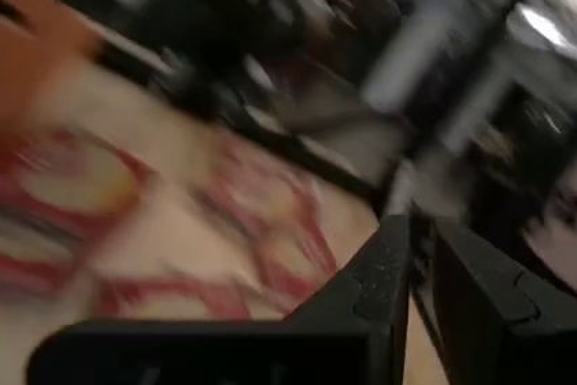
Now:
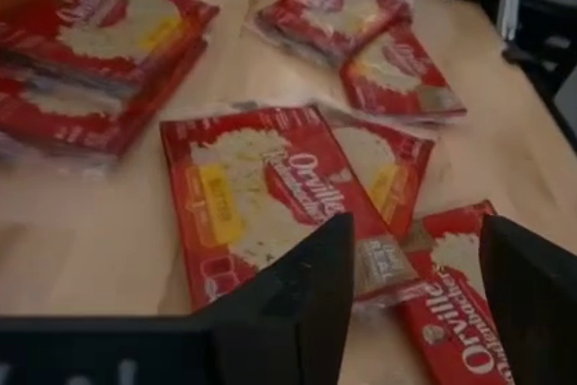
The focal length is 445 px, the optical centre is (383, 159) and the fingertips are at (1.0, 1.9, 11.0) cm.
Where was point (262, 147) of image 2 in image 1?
[182, 309]
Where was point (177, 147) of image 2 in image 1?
[111, 301]
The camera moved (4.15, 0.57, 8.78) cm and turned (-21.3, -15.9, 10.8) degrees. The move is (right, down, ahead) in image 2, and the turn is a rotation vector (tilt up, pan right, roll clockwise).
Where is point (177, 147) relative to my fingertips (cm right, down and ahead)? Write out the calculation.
In image 1: (111, 301)
Lens distortion: small
With the camera's turn undone = (111, 301) rotated by (21.3, 15.9, -10.8) degrees = (281, 155)
Disparity in x = 281 - 177 = 104 px
Pixels from centre = 281 - 383 = -102 px
Depth = (focal length * move right - pixels from centre * move ahead) / disparity = (445 * 4.15 - (-102) * 8.78) / 104 = (1846.75 - (-895.56)) / 104 = 2742.31 / 104 = 26.4 cm
Right of the camera = (x - centre x) * depth / focal length = (177 - 383) * 26.4 / 445 = -12.2 cm
Down from the camera = (y - centre y) * depth / focal length = (147 - 159) * 26.4 / 445 = -0.7 cm
From the fingertips = (right, down, depth) - fingertips = (-12.2, -0.7, 26.4) - (1.0, 1.9, 11.0) = (-13.2, -2.6, 15.4) cm
Between the fingers? no
